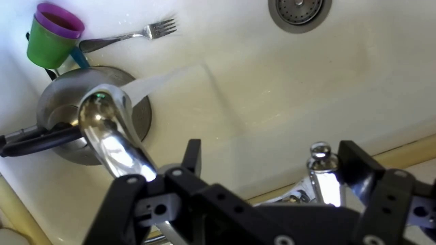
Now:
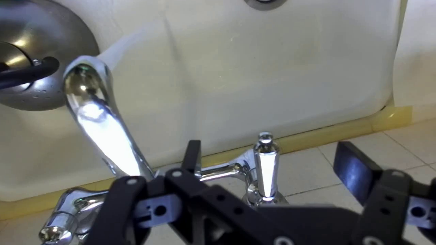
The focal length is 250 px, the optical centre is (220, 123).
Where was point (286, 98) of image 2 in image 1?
[346, 119]
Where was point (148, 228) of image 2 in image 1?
on the gripper
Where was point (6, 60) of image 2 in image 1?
[70, 120]
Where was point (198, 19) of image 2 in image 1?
[235, 55]
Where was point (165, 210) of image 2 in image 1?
on the gripper
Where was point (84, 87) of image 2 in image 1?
[99, 117]
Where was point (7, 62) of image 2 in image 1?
[71, 122]
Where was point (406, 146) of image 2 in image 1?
out of view
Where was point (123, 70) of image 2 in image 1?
[172, 117]
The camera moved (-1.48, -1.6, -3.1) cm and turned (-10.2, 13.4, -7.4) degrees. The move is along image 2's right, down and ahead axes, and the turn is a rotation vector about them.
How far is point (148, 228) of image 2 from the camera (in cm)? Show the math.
Match in image 1: it moves with the camera, so can't triangulate
Depth ≈ 11.3 cm
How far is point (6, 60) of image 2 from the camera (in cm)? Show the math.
Match in image 1: (70, 120)
Lens distortion: small
Without the rotation = (70, 120) rotated by (10.2, -13.4, 7.4) degrees = (-25, 41)
Parallax in x = -25 − 6 = -31 px
Pixels from centre = -25 − 220 = -245 px
Depth = (focal length × move right − pixels from centre × move ahead) / parallax = (250 × (-1.48) − (-245) × (-3.1)) / (-31) = (-370 − 759.5) / (-31) = -1129.5 / (-31) = 36.4 cm
